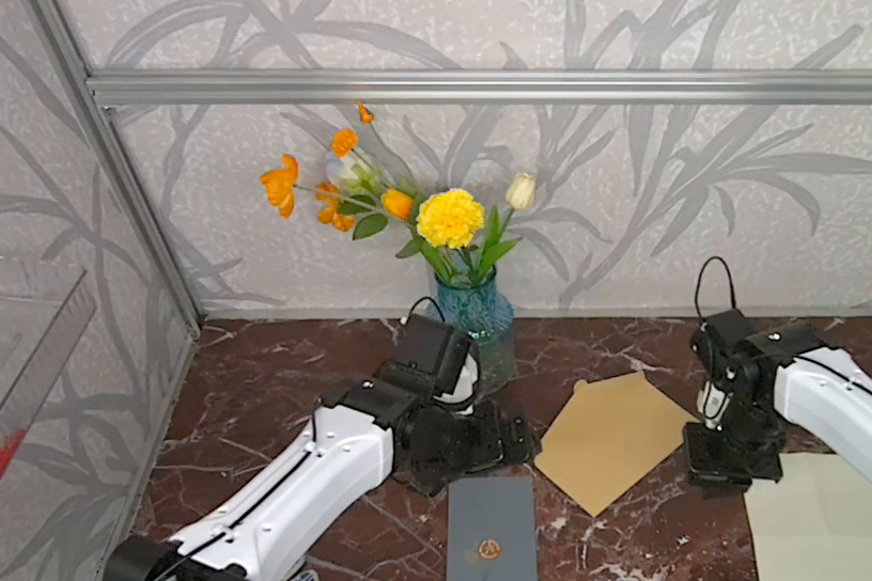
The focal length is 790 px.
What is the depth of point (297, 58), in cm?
95.6
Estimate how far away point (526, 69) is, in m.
0.97
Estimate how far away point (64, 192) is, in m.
0.95
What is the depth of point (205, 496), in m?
1.03
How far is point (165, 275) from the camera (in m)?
1.16
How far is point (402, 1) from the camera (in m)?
0.91
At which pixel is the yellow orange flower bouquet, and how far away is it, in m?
(356, 188), 1.029 m
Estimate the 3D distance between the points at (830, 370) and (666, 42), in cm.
50.0
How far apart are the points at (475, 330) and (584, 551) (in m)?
0.32
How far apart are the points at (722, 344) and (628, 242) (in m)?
0.43
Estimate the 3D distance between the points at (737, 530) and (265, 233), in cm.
78.7
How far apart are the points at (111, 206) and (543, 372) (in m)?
0.63
